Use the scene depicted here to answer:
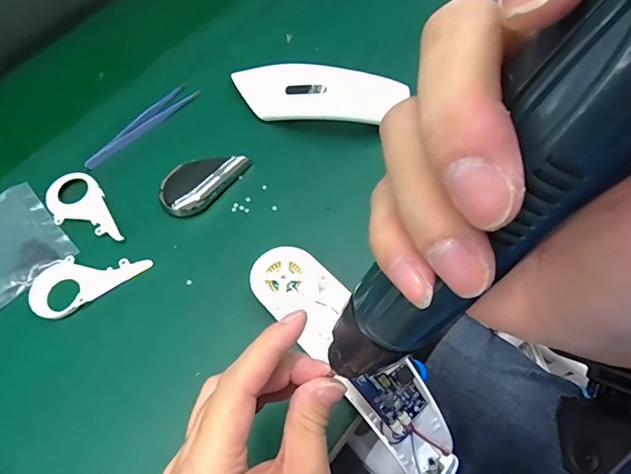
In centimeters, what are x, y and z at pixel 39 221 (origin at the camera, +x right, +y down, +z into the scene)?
(-24.4, -1.4, 38.3)

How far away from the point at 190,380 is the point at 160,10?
1.420ft

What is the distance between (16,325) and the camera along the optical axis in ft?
1.124

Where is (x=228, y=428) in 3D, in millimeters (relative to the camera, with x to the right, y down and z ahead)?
(-35, 78, 176)

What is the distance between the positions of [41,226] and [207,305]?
172mm

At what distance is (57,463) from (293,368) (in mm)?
207

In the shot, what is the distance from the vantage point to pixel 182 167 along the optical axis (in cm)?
38.9

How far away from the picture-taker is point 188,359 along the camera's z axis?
324mm

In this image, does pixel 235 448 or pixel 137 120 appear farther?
pixel 137 120

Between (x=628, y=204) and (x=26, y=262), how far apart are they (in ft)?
1.355

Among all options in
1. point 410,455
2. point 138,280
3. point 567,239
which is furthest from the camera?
point 138,280

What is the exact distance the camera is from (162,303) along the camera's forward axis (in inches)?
13.58

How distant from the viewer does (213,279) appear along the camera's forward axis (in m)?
0.353

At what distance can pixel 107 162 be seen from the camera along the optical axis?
1.344 feet

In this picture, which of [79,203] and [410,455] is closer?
[410,455]

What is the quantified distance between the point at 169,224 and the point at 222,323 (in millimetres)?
106

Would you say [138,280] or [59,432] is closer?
[59,432]

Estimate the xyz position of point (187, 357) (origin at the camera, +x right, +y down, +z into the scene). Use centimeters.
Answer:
(-9.5, 9.0, 32.5)

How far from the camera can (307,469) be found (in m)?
0.193

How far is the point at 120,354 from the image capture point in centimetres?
33.0

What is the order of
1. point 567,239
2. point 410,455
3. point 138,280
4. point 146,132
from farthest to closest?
point 146,132 > point 138,280 > point 410,455 > point 567,239

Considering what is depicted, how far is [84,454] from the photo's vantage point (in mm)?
301

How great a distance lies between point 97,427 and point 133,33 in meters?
0.423
